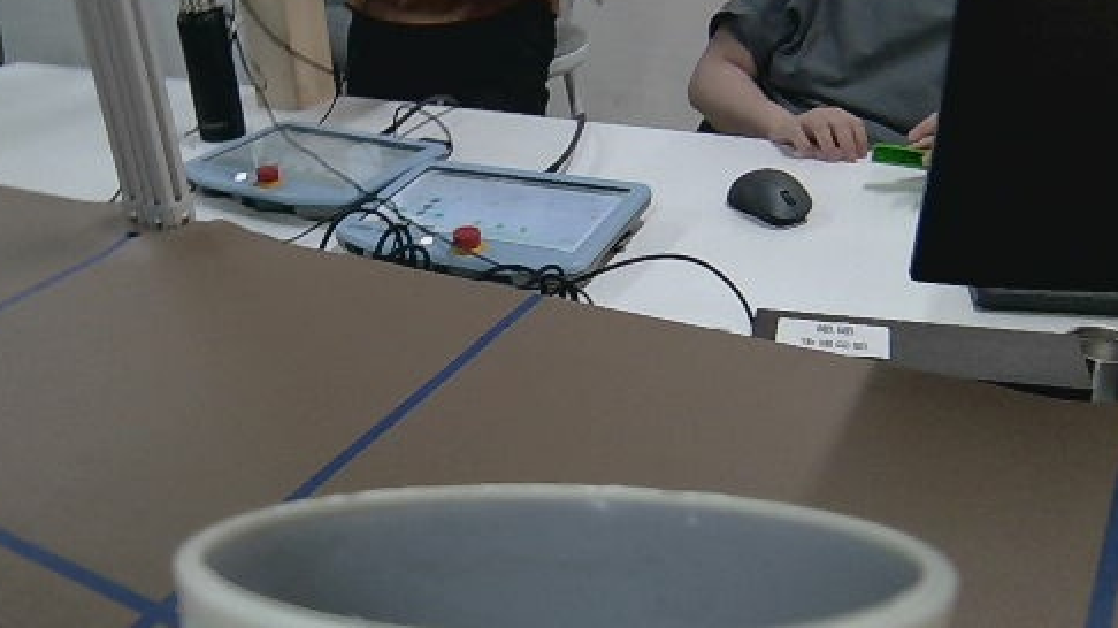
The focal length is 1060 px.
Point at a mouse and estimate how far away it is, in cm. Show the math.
Location: (767, 196)
Endpoints: (737, 178), (809, 214)
Span in the image = sqrt((809 - 737)**2 + (214 - 178)**2) = 80 px
Actual span ~ 9.4 cm
Depth = focal length * actual span / span in the image = 1060 * 9.4 / 80 = 124.5 cm
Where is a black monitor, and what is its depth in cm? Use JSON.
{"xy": [1082, 49], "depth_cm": 62.2}
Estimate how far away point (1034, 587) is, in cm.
51.2
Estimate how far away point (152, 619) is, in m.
0.54
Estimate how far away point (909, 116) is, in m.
1.43
